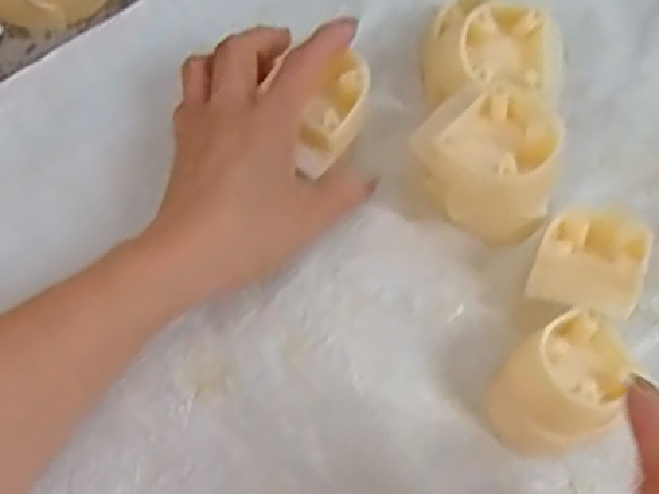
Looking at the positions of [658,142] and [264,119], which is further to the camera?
[658,142]

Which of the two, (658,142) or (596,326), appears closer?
(596,326)

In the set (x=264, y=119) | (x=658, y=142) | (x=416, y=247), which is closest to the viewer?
(x=264, y=119)

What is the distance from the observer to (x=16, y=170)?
16.17 inches

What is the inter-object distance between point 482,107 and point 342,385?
142 mm

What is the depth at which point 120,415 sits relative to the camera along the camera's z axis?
36.2 cm

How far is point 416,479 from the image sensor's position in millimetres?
364

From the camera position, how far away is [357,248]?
40.6cm

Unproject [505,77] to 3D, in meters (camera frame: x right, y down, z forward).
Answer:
(0.084, -0.081, 0.441)

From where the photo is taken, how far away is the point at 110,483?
0.346 meters

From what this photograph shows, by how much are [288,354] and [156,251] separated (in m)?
0.078

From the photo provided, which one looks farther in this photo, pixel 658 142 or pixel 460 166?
pixel 658 142

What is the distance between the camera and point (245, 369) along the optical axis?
0.377 metres

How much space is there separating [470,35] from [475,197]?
89 millimetres

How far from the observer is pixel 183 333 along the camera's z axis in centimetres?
38.3

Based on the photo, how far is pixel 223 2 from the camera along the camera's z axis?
0.466 metres

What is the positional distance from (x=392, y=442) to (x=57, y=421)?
0.148 metres

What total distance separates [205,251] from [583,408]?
0.569 feet

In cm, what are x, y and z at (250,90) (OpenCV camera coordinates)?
(-3.7, -6.9, 38.9)

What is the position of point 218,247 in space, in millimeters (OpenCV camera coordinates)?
(-48, 1, 357)

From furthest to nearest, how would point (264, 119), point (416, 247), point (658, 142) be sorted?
point (658, 142) → point (416, 247) → point (264, 119)

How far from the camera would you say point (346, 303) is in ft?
1.290

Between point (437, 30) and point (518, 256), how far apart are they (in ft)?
0.406
